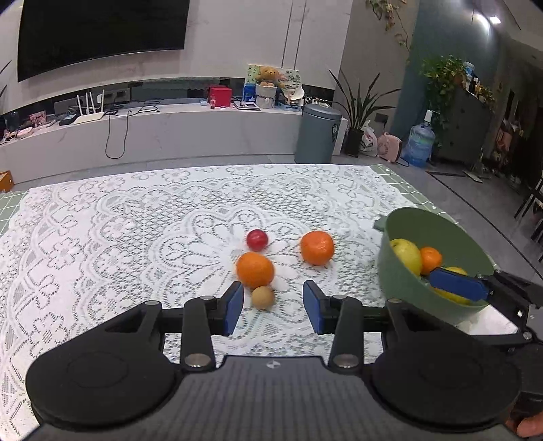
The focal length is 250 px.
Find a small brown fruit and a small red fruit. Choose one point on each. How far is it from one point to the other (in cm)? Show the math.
Small brown fruit: pixel (262, 298), depth ≈ 26.5 cm
Small red fruit: pixel (256, 240), depth ≈ 33.9 cm
Offset across the image ≈ 5.9 cm
Depth offset = 33.9 - 26.5 = 7.4 cm
Distance = √(offset across the image² + depth offset²) = √(5.9² + 7.4²) = 9.5 cm
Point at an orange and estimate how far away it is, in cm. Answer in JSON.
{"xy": [255, 270], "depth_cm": 27.6}
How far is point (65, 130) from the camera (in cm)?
105.9
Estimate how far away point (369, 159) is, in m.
2.010
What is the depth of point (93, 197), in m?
0.395
